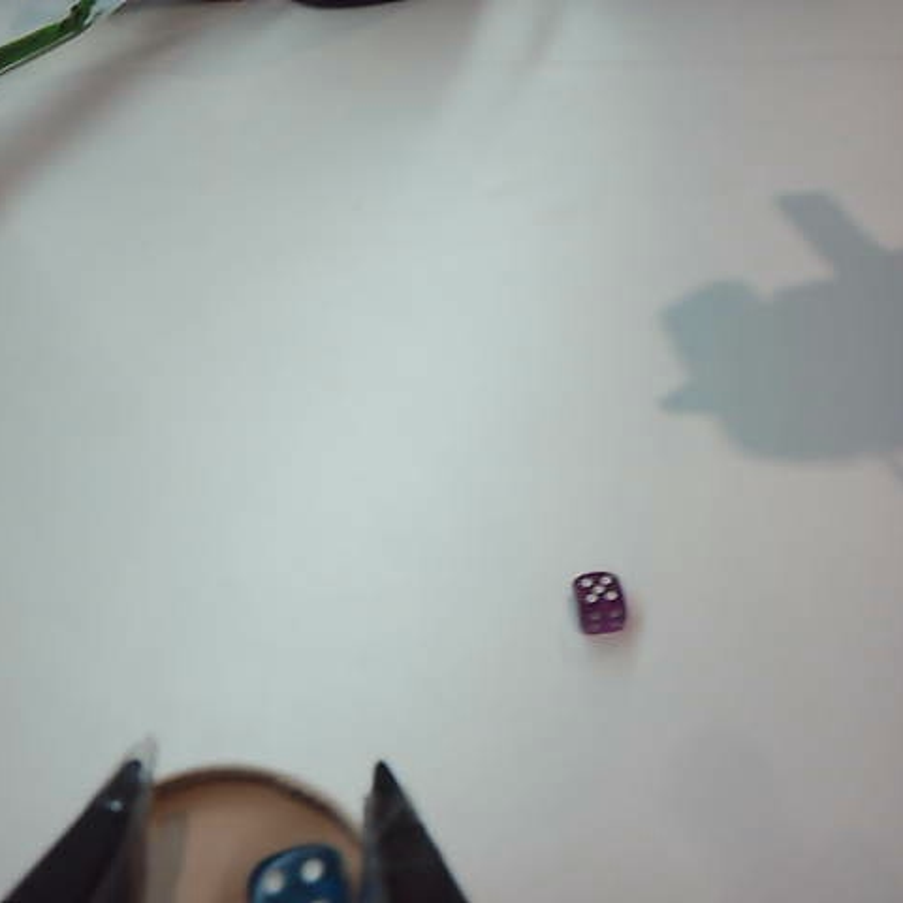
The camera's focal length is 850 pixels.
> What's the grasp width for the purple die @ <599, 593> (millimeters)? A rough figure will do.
12 mm
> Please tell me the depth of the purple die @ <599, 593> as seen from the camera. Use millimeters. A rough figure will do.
222 mm
